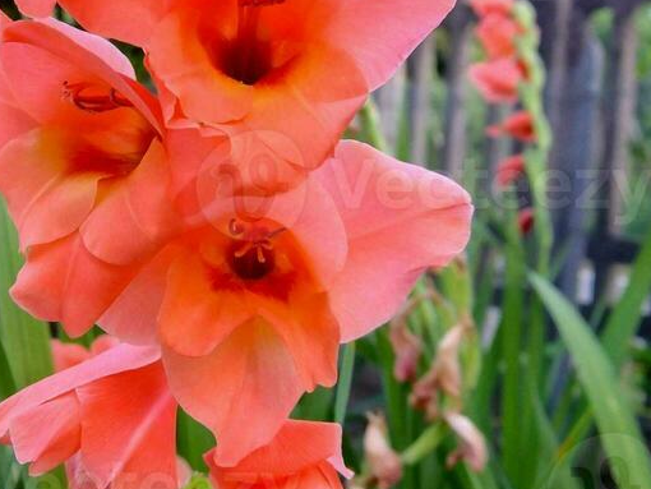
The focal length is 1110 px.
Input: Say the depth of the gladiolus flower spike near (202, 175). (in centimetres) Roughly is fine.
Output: Its depth is about 30 cm.
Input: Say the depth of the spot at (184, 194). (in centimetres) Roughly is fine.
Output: Its depth is about 30 cm.
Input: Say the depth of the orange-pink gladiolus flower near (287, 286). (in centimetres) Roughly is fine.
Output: Its depth is about 31 cm.
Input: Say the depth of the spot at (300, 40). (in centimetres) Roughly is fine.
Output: Its depth is about 31 cm.
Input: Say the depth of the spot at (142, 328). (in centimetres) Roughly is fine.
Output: Its depth is about 31 cm.
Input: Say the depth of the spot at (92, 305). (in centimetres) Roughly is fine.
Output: Its depth is about 31 cm.
